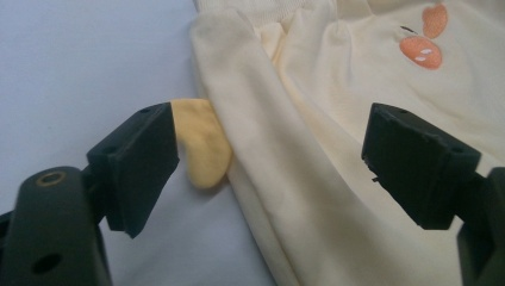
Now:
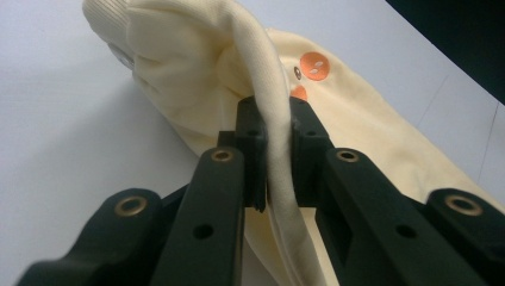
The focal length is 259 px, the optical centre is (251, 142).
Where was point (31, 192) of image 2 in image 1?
hidden
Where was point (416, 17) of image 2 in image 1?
out of view
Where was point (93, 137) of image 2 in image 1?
[169, 86]
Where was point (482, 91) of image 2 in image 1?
out of view
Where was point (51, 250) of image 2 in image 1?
hidden
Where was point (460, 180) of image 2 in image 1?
out of view
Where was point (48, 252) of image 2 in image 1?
hidden
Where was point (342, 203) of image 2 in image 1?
on the gripper
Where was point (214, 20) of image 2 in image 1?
out of view
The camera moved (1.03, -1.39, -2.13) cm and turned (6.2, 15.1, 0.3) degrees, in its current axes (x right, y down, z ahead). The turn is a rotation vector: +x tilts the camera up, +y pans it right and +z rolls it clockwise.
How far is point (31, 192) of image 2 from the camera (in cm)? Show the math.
Match in image 1: hidden, so can't triangulate
Depth by eye ≈ 13.3 cm
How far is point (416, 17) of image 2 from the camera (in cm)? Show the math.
Match in image 1: out of view, so can't triangulate
Depth by eye ≈ 45.3 cm
